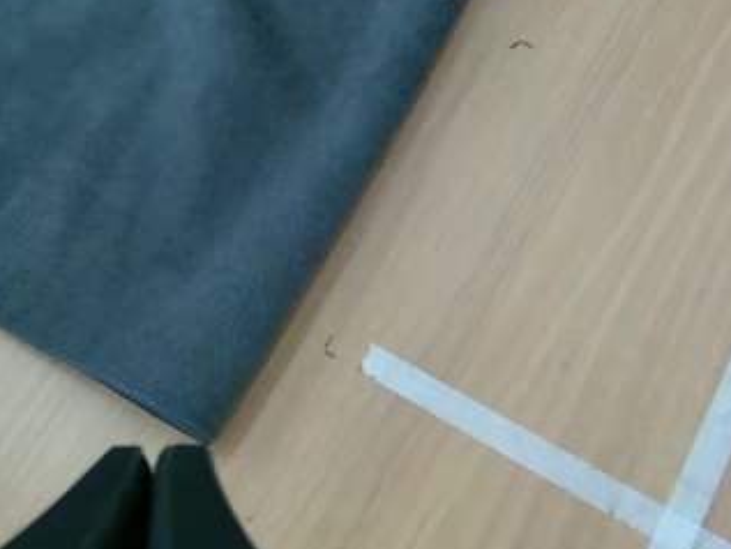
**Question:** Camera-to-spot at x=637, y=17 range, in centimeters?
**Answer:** around 38.9 centimeters

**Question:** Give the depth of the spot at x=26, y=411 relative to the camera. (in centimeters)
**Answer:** around 32.4 centimeters

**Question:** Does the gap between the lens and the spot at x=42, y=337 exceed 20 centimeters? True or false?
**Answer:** true

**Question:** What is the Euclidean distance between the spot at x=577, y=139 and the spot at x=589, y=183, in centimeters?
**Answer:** around 2.0 centimeters

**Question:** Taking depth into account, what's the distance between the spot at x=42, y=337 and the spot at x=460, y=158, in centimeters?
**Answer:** around 17.9 centimeters

